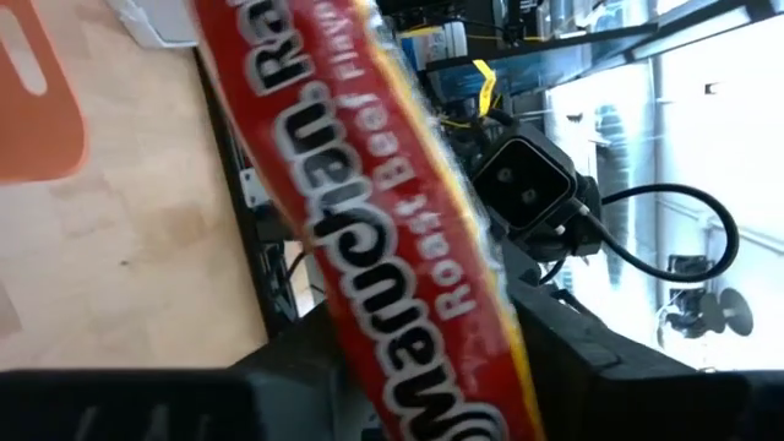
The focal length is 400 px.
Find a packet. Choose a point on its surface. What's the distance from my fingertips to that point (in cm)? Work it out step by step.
Where the fingertips would meet: pixel (432, 293), depth ≈ 11.0 cm
Packet: pixel (363, 179), depth ≈ 6.8 cm
Forward = object depth - fingertip depth = 6.8 - 11.0 = -4.2 cm
Right of the fingertips ≈ -1.6 cm
Down from the fingertips ≈ -2.7 cm
Distance = √(forward² + right² + down²) = √((-4.2)² + (-1.6)² + (-2.7)²) = 5.2 cm
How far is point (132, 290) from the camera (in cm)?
36.2
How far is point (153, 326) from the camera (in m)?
0.379
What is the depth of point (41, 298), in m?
0.283
